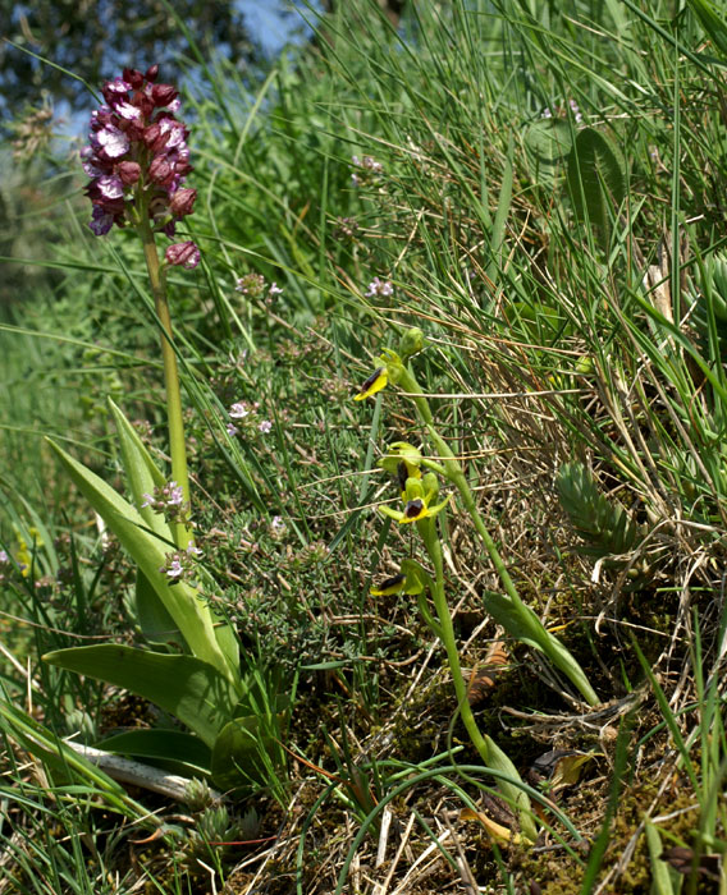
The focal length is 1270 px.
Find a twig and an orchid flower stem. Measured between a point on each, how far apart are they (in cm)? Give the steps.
Twig: at (136, 772), depth ≈ 45.4 cm
Orchid flower stem: at (493, 551), depth ≈ 37.3 cm
Difference across the image ≈ 14.7 cm
Depth difference = 45.4 − 37.3 = 8.1 cm
Straight-line distance = √(difference across the image² + depth difference²) = √(14.7² + 8.1²) = 16.8 cm
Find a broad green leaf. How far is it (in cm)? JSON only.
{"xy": [151, 565], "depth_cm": 43.8}
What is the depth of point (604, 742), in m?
0.377
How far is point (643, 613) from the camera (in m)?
0.409
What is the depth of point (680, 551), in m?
0.388
